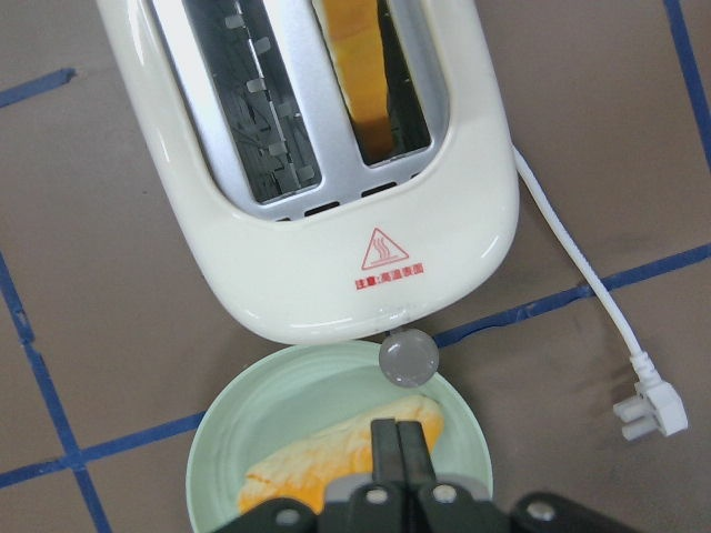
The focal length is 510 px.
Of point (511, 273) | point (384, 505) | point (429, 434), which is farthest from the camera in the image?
point (511, 273)

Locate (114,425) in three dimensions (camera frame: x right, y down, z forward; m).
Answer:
(-0.172, 0.113, 0.357)

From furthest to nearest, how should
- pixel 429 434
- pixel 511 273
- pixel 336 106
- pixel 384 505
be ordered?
pixel 511 273 > pixel 429 434 > pixel 336 106 > pixel 384 505

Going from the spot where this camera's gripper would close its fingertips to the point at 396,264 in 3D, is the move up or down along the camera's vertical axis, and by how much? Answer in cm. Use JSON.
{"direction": "up", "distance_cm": 5.9}

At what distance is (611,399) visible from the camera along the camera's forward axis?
1.166ft

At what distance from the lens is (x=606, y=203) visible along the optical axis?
34.4 cm

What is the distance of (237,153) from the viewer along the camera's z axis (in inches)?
7.47

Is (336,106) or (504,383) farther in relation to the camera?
(504,383)

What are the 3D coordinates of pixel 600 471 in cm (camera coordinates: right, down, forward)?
(16.8, 14.7, 36.0)

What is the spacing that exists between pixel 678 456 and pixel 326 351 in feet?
0.85

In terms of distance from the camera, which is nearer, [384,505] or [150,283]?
[384,505]

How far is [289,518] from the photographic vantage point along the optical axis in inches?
4.04

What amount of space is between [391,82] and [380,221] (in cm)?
5.5

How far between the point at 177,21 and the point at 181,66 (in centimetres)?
1.7

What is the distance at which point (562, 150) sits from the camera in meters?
0.34

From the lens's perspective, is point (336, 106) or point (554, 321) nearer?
point (336, 106)

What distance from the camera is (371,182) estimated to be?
7.42 inches

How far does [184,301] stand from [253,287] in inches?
7.09

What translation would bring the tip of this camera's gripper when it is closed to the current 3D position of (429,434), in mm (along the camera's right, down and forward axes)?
(32, 48, 164)

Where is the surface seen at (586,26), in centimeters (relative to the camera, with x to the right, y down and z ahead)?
(14.6, -15.5, 33.4)

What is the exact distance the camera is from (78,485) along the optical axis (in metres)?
0.36

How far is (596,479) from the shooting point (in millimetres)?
361

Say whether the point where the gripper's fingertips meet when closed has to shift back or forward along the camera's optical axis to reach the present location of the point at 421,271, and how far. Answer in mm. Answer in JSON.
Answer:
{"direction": "forward", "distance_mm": 27}

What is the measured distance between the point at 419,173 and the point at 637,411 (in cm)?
25.9

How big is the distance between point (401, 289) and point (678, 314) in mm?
261

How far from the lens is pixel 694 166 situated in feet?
1.12

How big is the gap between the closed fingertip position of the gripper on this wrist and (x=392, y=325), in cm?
5.1
